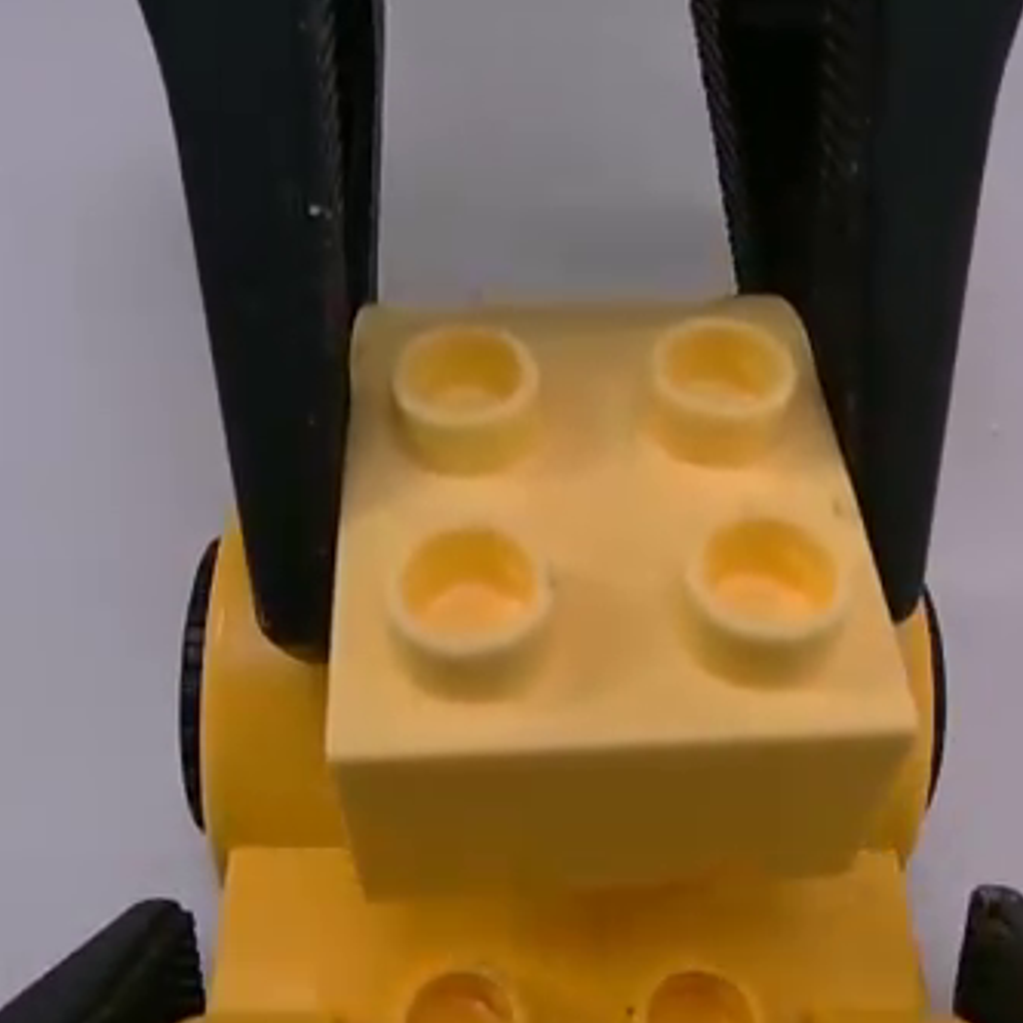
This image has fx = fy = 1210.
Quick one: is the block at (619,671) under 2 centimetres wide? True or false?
False
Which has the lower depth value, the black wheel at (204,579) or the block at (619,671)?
The block, by the look of it.
